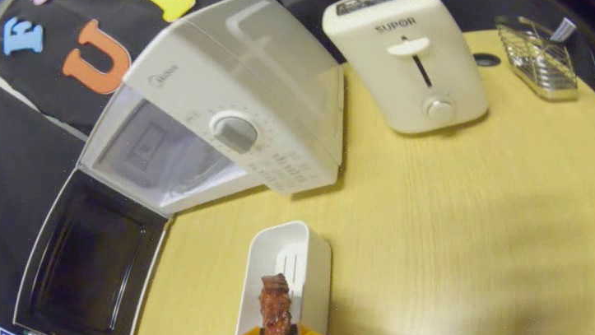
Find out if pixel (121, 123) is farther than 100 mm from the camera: Yep
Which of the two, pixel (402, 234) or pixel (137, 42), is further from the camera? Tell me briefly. Pixel (137, 42), by depth.
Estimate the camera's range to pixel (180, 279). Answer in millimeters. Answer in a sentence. The depth is 347 mm.
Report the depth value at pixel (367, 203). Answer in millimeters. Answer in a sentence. It's roughly 258 mm from the lens.
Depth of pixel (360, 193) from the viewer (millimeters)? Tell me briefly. About 273 mm.
